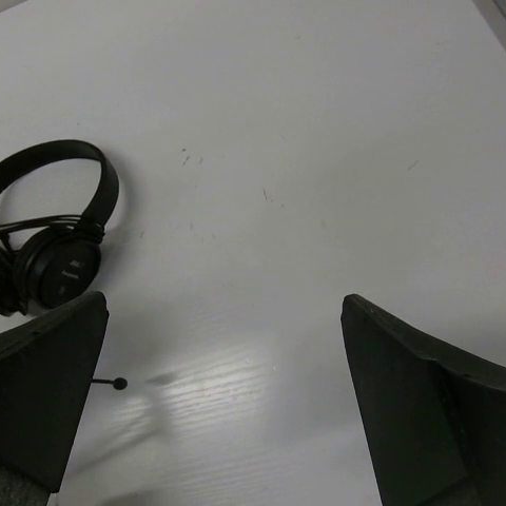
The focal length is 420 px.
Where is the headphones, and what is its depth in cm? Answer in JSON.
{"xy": [54, 268], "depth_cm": 31.8}
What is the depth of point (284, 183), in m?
0.357
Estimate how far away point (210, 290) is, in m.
0.343
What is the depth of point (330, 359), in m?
0.307
